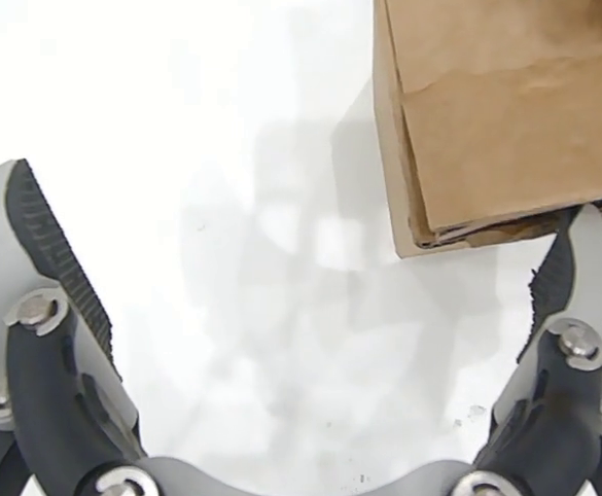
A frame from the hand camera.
Let me know the depth of the spot at pixel (331, 445). Tell me briefly.
Answer:
Along the camera's viewing axis, the spot at pixel (331, 445) is 0.201 m out.
What distance is there between the carton at (565, 89) and the spot at pixel (72, 167)? Tell me briefly.
Answer:
Between the carton at (565, 89) and the spot at pixel (72, 167), the distance is 0.197 m.
distance from camera to the carton at (565, 89)? Tell me briefly.
Answer:
Measured from the camera, the carton at (565, 89) is 0.111 m away.
From the camera's point of view, is the spot at pixel (162, 141) more than 0.1 m away?
Answer:
Yep
Distance from camera to the spot at pixel (341, 45): does it exceed 0.08 m?
Answer:
Yep
